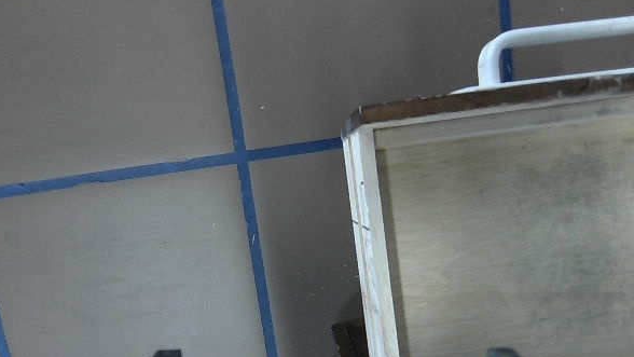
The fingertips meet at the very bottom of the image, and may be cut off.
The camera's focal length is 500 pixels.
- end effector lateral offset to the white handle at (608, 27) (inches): right by 6.5
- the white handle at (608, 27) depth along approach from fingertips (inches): 6.5
